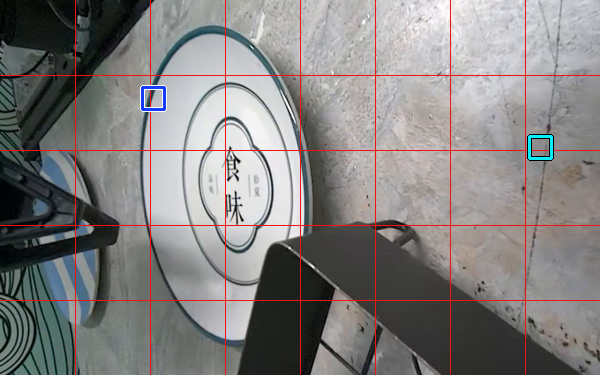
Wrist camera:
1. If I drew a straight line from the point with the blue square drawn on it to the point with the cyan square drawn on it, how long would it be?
0.307 m
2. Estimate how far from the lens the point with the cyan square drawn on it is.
0.165 m
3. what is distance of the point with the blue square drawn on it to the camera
0.380 m
